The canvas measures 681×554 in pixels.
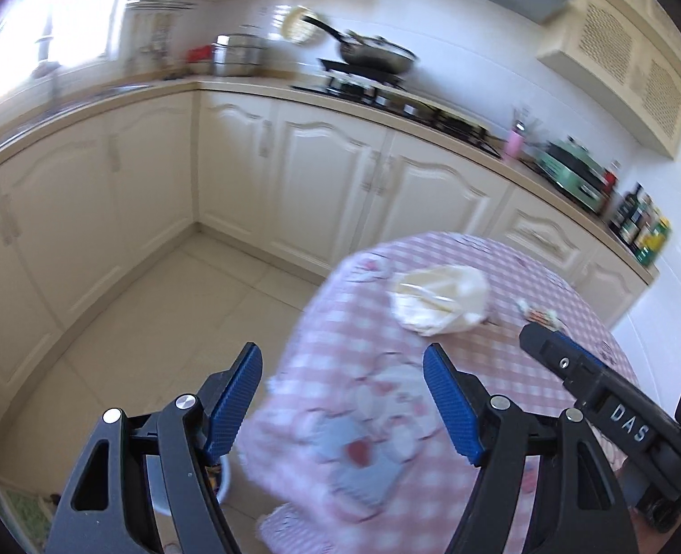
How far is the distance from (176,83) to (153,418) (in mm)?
1174

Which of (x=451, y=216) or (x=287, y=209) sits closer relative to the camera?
(x=451, y=216)

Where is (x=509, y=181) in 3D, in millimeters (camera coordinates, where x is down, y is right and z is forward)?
(-285, 505, 687)

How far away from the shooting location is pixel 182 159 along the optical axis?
97.5 cm

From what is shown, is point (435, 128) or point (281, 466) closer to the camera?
point (281, 466)

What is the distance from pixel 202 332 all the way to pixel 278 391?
0.880m

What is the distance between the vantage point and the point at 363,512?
0.403ft

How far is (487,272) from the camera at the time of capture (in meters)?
0.350

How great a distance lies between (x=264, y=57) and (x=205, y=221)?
957 millimetres

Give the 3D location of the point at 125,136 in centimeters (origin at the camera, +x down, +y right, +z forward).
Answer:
(-47.1, -72.6, 63.7)

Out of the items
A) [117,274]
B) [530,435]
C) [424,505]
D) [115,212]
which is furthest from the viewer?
[117,274]

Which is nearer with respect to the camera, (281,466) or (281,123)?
(281,466)

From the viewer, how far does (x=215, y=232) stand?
1.273 metres

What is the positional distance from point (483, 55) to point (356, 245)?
3.557ft

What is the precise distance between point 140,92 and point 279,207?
0.719 meters

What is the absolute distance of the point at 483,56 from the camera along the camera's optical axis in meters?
0.838

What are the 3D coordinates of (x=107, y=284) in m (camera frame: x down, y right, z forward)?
(0.033, -0.932, 0.821)

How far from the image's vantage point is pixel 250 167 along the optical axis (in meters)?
0.981

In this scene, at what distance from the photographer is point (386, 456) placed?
0.508ft

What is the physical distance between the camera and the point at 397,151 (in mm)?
770

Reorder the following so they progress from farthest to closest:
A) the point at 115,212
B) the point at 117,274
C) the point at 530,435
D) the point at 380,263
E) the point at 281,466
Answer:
the point at 117,274 > the point at 115,212 > the point at 380,263 > the point at 281,466 > the point at 530,435

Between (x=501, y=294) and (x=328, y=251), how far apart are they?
827mm

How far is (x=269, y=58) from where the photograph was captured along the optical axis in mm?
1141
